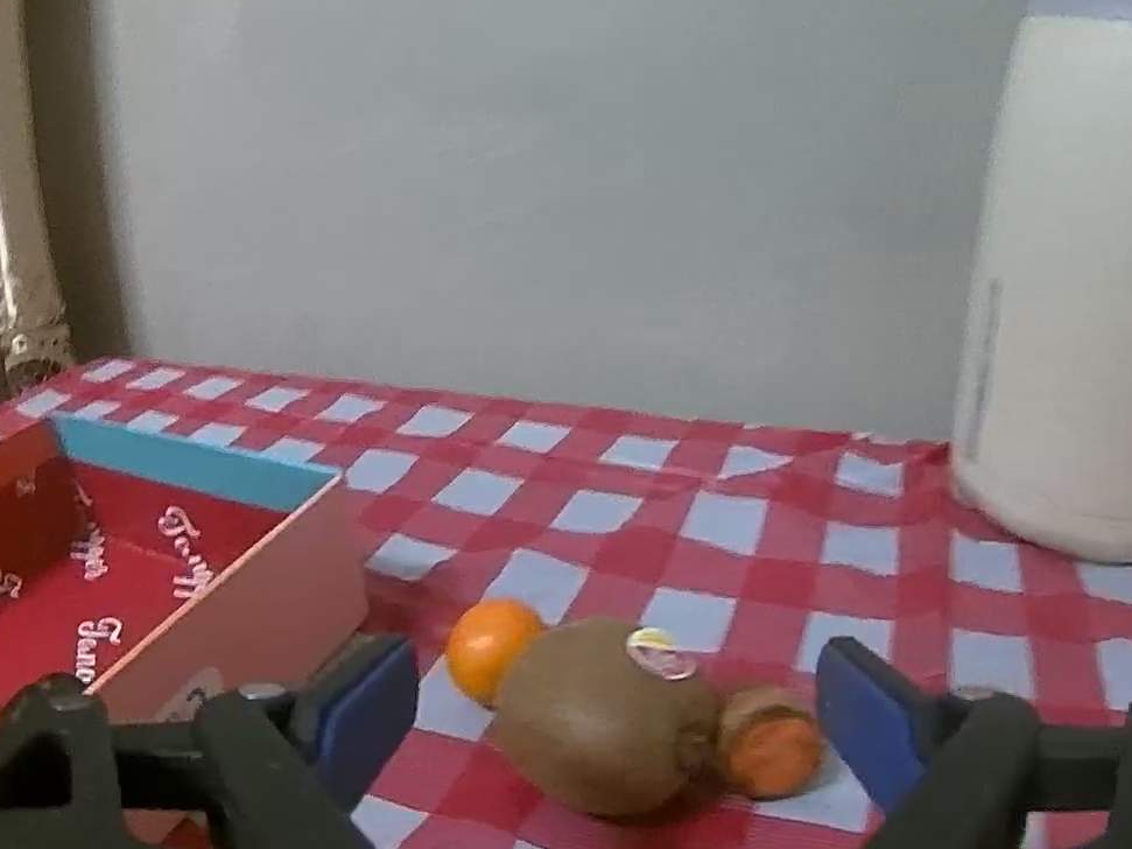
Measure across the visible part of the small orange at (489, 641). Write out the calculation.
Actual span ≈ 3.1 cm
Endpoints: (457, 687), (518, 601)
Span in the image = sqrt((518 - 457)^2 + (687 - 601)^2) = 105 px
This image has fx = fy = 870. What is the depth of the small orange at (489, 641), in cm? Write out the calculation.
Depth = focal length * actual span / span in the image = 870 * 3.1 / 105 = 25.7 cm
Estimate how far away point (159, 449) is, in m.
0.299
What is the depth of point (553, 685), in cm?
21.3
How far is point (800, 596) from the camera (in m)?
0.304
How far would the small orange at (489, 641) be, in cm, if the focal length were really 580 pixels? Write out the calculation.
Depth = focal length * actual span / span in the image = 580 * 3.1 / 105 = 17.1 cm
